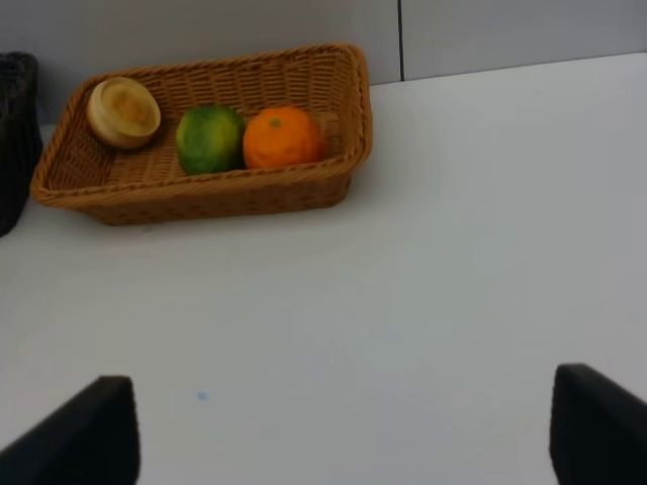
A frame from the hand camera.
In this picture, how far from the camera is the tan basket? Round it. 0.53 meters.
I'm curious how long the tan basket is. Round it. 0.30 meters.
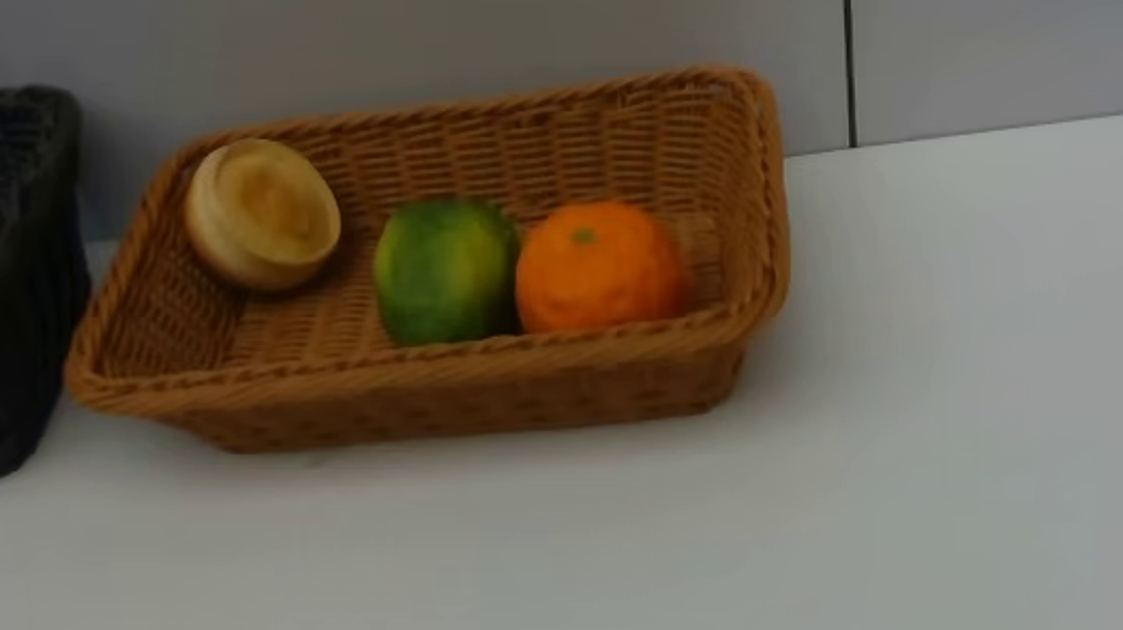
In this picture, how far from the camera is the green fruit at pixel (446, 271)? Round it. 0.54 meters.
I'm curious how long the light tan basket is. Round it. 0.30 meters.
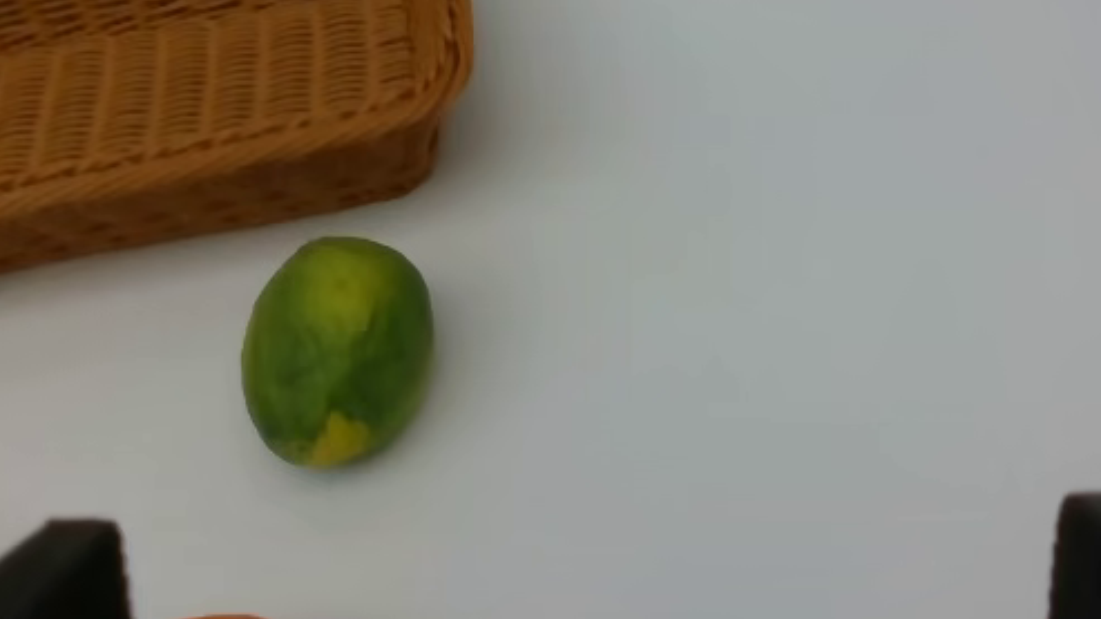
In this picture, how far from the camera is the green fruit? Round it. 0.44 meters.
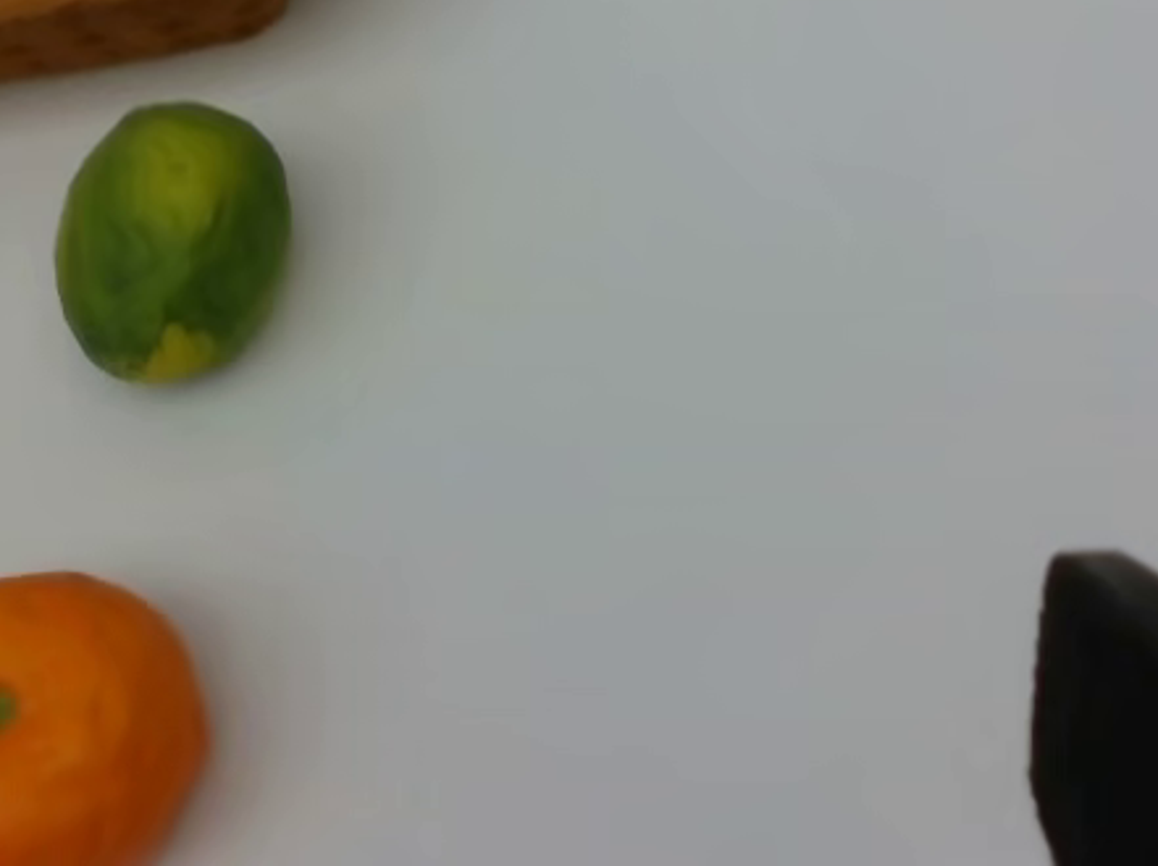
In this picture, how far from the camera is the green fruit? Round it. 0.42 meters.
